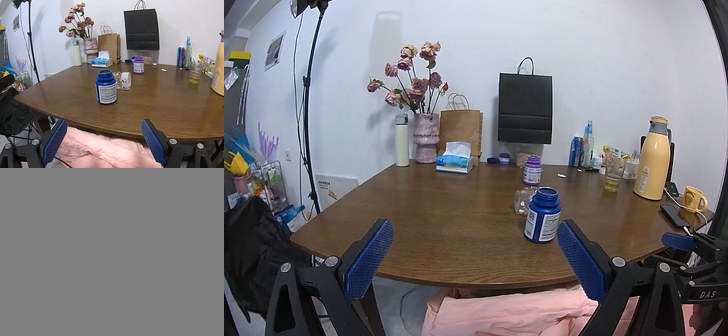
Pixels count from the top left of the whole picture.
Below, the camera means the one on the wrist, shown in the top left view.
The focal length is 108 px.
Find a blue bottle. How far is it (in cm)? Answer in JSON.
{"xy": [106, 88], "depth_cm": 31.4}
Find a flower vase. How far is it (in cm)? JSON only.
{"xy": [90, 48], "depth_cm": 90.5}
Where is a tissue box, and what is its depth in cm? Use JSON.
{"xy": [102, 62], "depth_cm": 77.3}
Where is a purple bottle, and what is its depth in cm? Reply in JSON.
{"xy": [138, 64], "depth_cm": 57.3}
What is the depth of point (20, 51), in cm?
154.2
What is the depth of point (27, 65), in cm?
159.7
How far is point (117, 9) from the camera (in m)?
0.760
